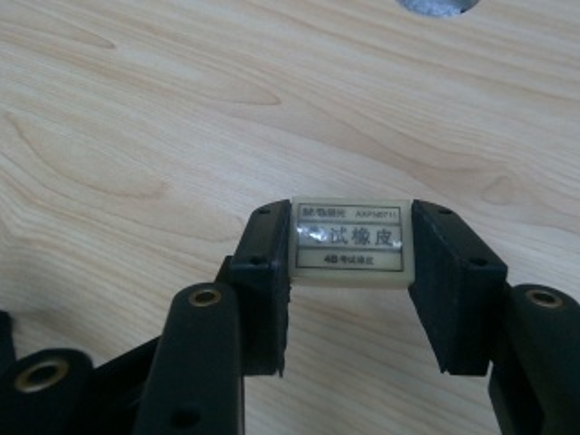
Which has more distance from the camera: pixel (249, 160) or pixel (374, 296)? Pixel (249, 160).
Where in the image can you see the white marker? Not found.
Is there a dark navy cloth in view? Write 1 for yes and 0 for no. 0
Point to the small white eraser. (350, 241)
